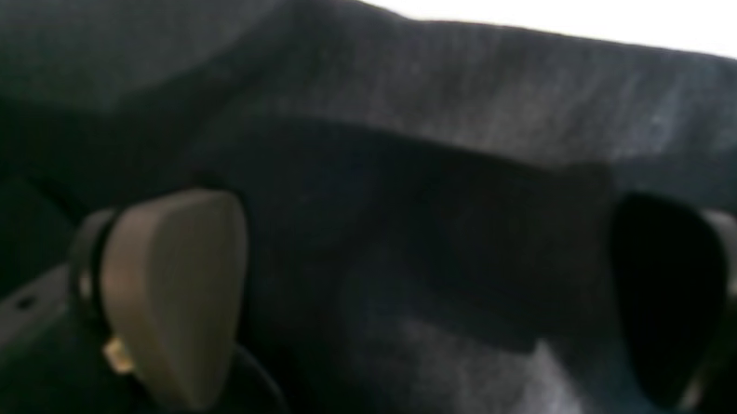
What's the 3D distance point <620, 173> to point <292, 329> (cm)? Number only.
6.3
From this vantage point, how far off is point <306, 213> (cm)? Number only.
9.2
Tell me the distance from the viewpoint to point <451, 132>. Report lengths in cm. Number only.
8.7
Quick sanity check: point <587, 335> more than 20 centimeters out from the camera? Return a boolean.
false
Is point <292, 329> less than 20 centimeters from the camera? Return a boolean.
true
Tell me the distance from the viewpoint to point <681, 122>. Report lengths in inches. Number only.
3.2
